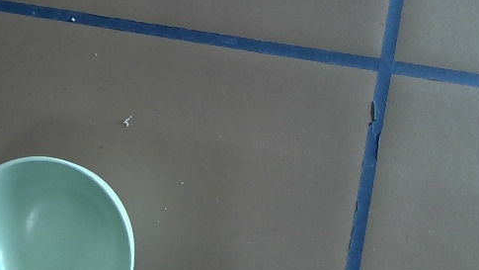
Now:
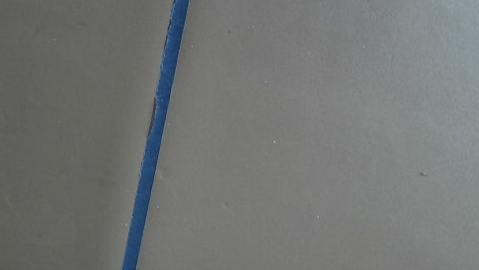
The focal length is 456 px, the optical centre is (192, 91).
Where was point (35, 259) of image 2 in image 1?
out of view
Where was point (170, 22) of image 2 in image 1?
[352, 227]
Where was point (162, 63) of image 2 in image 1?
[347, 264]
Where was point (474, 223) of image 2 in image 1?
out of view
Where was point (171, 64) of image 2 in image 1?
[355, 265]
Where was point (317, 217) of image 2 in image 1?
out of view
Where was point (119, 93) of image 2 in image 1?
out of view
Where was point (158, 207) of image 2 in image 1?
out of view
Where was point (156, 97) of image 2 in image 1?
out of view
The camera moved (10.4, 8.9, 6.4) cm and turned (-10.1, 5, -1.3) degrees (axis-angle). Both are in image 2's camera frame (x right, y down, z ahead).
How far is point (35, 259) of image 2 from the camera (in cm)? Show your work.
Match in image 1: out of view, so can't triangulate
Depth ≈ 32.9 cm
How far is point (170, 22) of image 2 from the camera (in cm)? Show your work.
Match in image 1: (352, 227)
Lens distortion: small
Corrected for the turn = (352, 227) rotated by (10.1, -5, 1.3) degrees = (302, 144)
Disparity in x = 302 - 170 = 132 px
Pixels from centre = 302 - 192 = 110 px
Depth = (focal length × move right - pixels from centre × move ahead) / disparity = (456 × 10.4 - 110 × 6.4) / 132 = (4742.4 - 704) / 132 = 4038.4 / 132 = 30.6 cm
